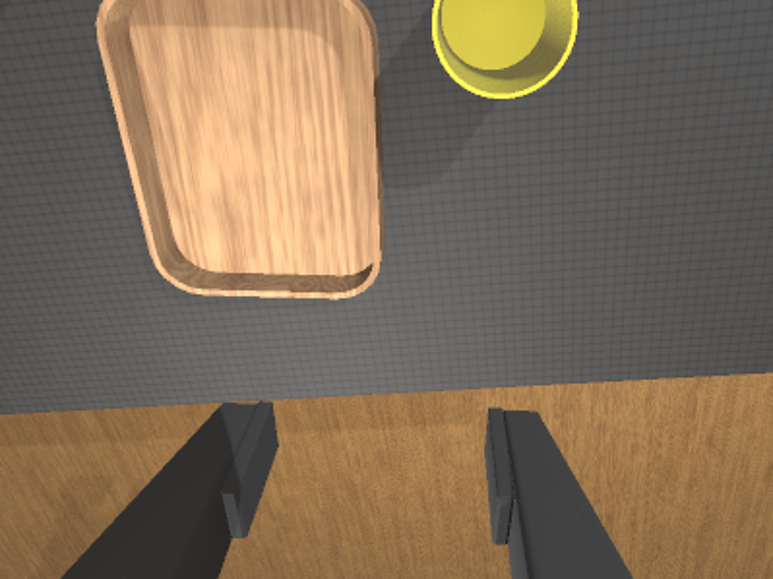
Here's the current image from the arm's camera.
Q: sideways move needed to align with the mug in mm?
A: That's 62 mm right.
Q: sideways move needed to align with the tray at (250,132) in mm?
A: That's 162 mm left.
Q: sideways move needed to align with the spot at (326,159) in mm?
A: That's 96 mm left.
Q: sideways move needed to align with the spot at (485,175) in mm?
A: That's 50 mm right.
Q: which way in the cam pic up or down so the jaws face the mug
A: Up from the camera's view.
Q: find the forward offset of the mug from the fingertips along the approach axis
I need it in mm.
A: It's 390 mm.
